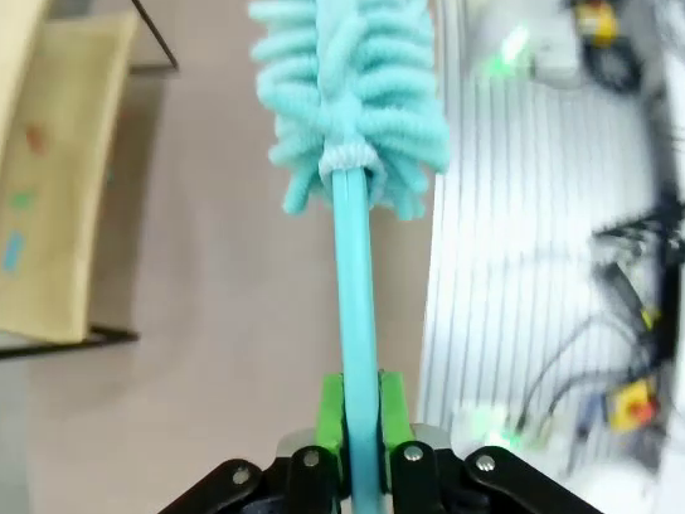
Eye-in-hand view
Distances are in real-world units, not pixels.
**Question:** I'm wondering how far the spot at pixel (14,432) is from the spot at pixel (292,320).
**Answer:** 158.5 centimetres or so.

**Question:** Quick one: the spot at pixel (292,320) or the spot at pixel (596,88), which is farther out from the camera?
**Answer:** The farther one is the spot at pixel (596,88).

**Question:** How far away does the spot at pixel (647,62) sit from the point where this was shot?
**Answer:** 76.3 centimetres from the camera.

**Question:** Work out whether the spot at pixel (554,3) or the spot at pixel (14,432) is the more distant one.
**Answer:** The spot at pixel (14,432), I'd say.

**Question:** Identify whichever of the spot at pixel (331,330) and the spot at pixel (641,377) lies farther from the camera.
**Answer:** The spot at pixel (641,377) is the farther one.

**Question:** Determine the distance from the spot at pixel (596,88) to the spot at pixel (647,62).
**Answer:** About 15.4 centimetres apart.

